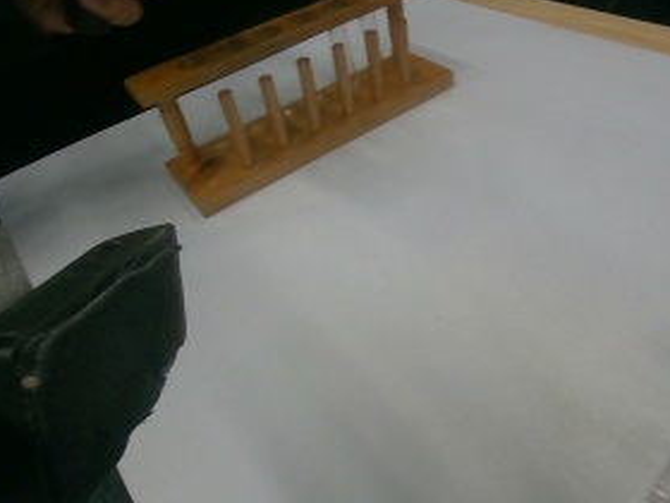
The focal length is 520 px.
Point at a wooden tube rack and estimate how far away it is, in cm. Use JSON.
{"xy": [223, 168], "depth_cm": 37.8}
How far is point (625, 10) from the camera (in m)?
1.51
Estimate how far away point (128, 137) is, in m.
0.46
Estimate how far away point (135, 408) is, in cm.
7.2
